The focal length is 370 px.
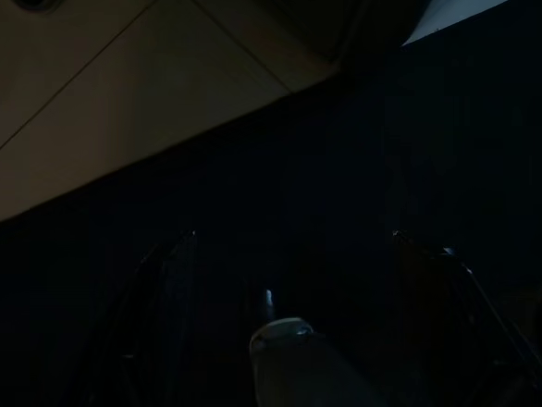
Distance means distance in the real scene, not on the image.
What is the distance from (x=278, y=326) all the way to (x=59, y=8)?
2.387 feet

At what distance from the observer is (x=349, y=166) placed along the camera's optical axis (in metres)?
0.652

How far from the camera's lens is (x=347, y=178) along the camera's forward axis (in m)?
0.653

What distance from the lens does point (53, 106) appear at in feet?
2.231

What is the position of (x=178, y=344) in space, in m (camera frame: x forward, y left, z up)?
(0.092, 0.023, -0.035)

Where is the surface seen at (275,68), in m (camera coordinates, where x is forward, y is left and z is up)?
(0.675, -0.009, 0.244)

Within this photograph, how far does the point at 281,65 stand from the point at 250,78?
0.204ft

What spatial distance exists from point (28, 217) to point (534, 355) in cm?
76.0

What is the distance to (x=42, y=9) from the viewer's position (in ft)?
2.288

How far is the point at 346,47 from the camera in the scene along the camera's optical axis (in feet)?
2.036

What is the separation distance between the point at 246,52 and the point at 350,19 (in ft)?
0.674

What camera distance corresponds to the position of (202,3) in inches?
27.13

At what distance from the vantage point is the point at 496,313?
74 mm

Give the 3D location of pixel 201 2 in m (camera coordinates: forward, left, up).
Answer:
(0.689, 0.129, 0.376)

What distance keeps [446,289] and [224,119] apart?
621 millimetres

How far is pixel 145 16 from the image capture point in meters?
0.692

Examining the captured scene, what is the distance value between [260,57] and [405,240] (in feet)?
2.088

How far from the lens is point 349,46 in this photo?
615 mm
